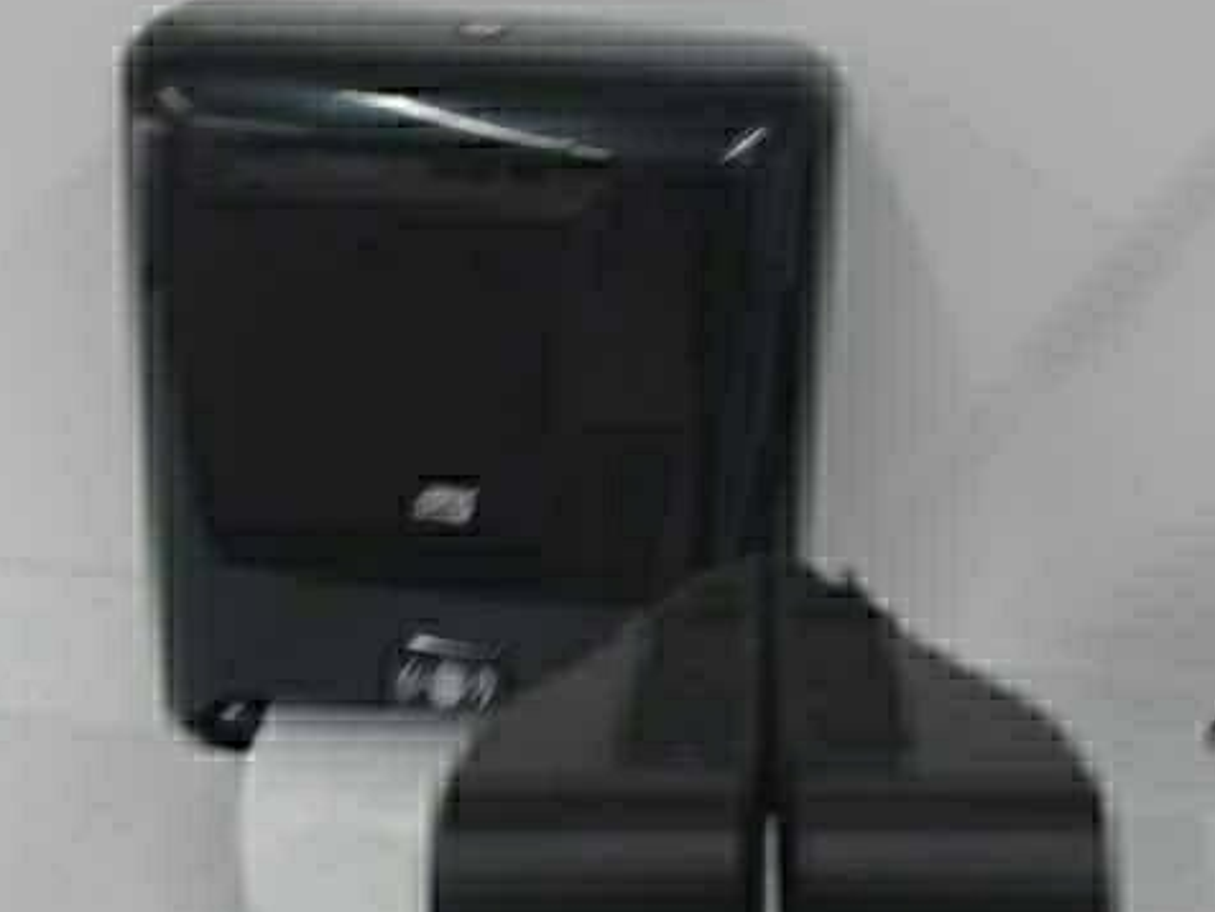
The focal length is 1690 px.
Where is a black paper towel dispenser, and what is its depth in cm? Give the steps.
Pixel: (476, 272)
Edges: (146, 374), (810, 374)
Size in the image = 810 - 146 = 664 px
Real size ≈ 28.9 cm
Depth = focal length * real size / size in the image = 1690 * 28.9 / 664 = 73.6 cm
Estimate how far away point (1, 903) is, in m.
0.845
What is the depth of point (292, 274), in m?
0.705
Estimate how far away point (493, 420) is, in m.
0.725
